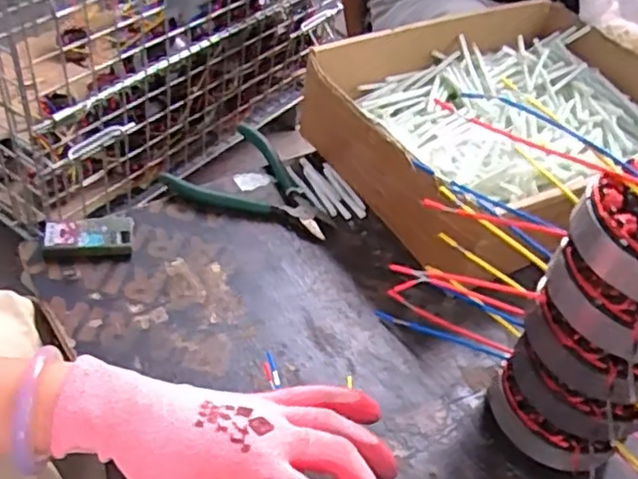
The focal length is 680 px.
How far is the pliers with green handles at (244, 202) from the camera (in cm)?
60.0
